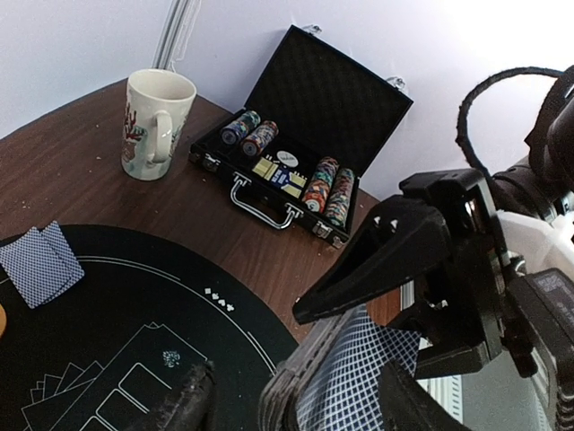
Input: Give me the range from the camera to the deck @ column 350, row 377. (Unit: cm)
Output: 10.7 cm
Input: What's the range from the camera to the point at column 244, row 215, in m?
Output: 0.447 m
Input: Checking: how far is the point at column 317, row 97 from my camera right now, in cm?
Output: 58.9 cm
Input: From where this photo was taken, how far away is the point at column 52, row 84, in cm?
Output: 35.9 cm
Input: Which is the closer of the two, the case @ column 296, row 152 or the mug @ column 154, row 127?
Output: the mug
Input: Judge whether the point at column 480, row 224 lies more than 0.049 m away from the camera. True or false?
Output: true
